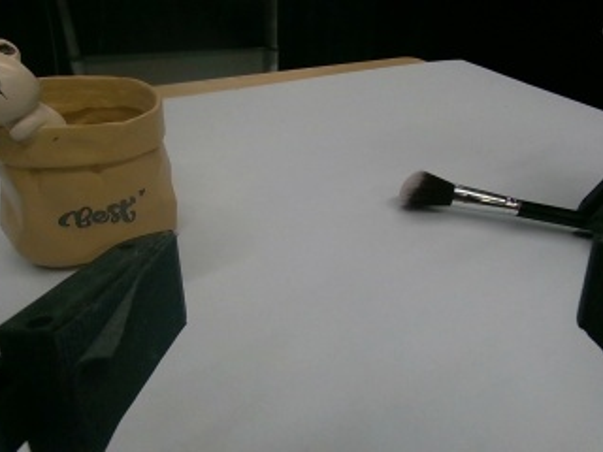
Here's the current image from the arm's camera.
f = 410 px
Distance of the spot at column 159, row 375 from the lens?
6.9 in.
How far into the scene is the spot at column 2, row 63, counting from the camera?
6.6 in.
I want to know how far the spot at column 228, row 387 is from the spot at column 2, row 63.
6.0 in.
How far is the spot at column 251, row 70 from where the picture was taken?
72.6 in.
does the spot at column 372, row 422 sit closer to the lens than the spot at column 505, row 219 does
Yes.
